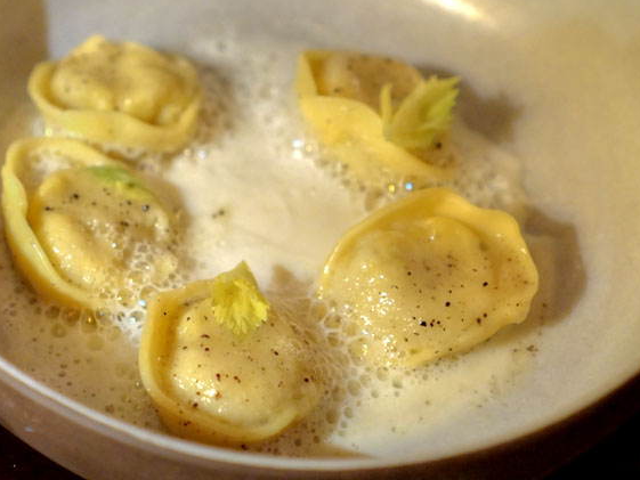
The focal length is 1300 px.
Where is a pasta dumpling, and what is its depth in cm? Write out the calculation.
Pixel: (429, 277)
Edge pixels: (322, 298), (529, 257)
Span in pixels = √((529 - 322)² + (298 - 257)²) = 211 px
Real span ≈ 4.8 cm
Distance from the camera = focal length · real span / span in pixels = 1300 · 4.8 / 211 = 29.6 cm
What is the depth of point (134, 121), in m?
0.323
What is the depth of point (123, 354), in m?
0.290
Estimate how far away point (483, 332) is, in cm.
28.8
